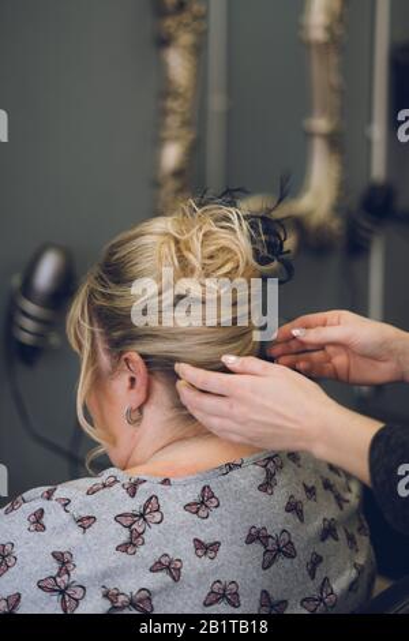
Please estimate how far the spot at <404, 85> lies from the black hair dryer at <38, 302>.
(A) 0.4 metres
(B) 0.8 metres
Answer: B
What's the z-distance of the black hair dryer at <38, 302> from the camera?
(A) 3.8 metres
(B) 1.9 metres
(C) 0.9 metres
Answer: B
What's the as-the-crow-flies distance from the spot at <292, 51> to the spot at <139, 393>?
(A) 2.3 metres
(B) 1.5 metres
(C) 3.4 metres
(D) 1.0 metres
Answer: D
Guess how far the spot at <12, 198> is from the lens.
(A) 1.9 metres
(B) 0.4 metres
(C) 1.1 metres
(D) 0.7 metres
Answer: A
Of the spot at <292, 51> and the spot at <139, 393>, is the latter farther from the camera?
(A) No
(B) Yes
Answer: A
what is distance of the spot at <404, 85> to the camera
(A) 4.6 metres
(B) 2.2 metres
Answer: B
